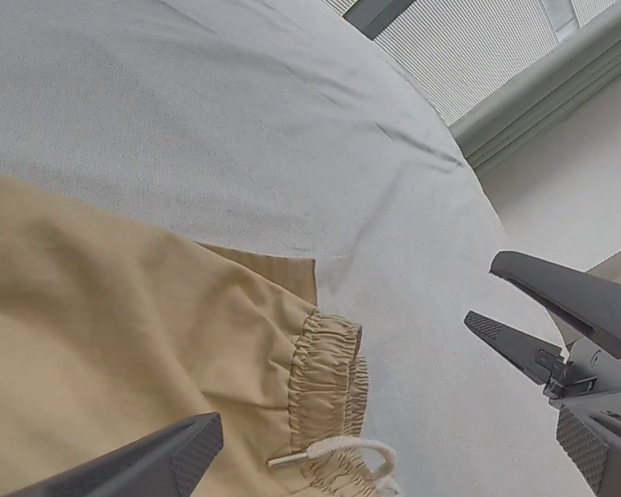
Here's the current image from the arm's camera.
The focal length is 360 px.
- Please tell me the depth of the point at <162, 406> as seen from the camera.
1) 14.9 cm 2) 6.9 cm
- 1
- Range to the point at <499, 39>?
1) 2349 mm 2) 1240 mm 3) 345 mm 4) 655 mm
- 2
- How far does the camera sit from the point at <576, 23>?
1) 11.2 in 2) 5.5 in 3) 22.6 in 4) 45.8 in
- 4
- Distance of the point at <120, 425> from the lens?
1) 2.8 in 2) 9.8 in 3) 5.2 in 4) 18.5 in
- 3
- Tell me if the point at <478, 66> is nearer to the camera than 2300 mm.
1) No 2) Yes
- 2
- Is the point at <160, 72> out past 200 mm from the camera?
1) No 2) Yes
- 2
